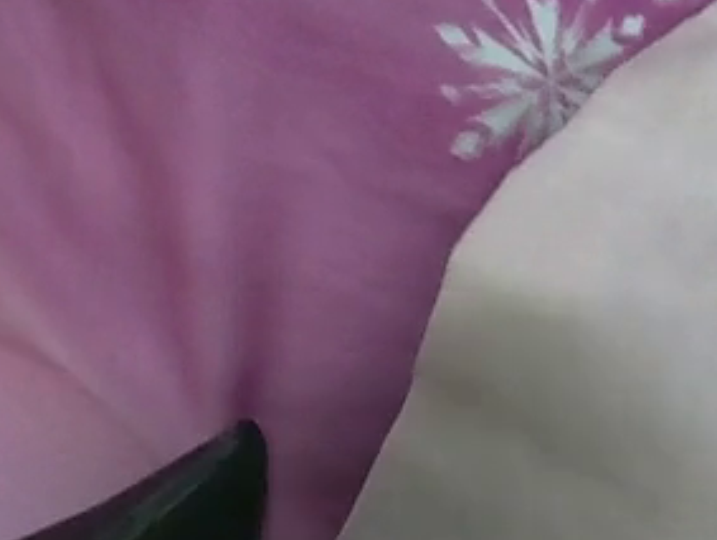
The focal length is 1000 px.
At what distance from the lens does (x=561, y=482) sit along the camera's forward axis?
4.60 inches

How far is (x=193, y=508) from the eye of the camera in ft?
0.402

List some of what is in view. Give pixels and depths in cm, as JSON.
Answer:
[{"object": "pillowcase", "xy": [700, 434], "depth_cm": 11.1}]

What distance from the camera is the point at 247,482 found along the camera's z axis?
14.4cm

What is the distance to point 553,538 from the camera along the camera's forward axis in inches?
4.59

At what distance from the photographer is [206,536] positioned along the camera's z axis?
0.127 meters

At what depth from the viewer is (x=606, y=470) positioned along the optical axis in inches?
4.50

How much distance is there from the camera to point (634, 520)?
4.45 inches
